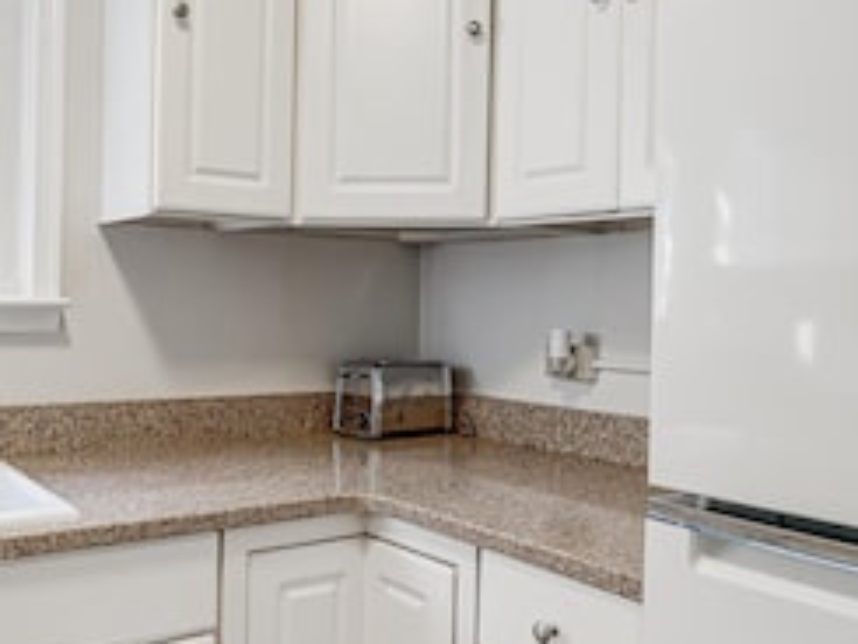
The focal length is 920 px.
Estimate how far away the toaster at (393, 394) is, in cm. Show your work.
Opposite edges: (333, 399), (457, 399)
Physical span ~ 28.9 cm
Span in the image = 457 - 333 = 124 px
Depth = focal length * physical span / span in the image = 920 * 28.9 / 124 = 214.4 cm
